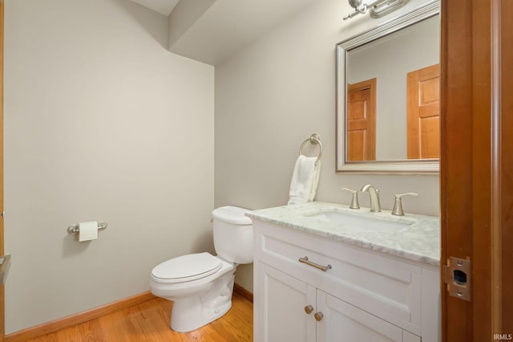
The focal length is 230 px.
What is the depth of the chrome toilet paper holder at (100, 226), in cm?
160.8
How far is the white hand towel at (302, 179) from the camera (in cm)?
140.9
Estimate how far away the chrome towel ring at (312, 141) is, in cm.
142.5
